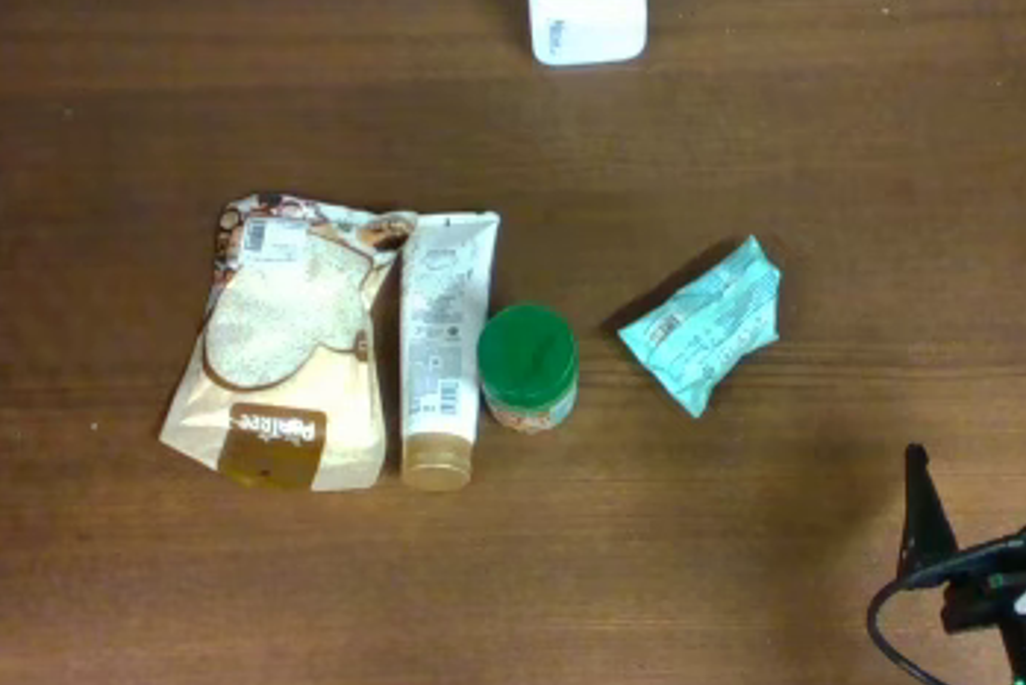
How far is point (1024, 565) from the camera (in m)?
0.699
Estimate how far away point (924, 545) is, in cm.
70.7
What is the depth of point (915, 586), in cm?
72.8
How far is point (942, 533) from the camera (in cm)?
71.1
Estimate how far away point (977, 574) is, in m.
0.697
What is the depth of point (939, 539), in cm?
70.9
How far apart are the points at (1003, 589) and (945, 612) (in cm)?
5.4
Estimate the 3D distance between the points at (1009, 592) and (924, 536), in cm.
5.1
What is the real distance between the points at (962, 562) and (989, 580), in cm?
1.6
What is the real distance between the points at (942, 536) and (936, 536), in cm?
0.3
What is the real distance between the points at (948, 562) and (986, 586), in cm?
2.2
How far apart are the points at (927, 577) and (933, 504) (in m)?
0.040
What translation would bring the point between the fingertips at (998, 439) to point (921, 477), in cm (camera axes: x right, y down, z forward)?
-5.0, 1.9, -2.6
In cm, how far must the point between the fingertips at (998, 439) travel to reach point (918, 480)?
6.1
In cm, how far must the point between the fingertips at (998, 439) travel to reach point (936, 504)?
6.9
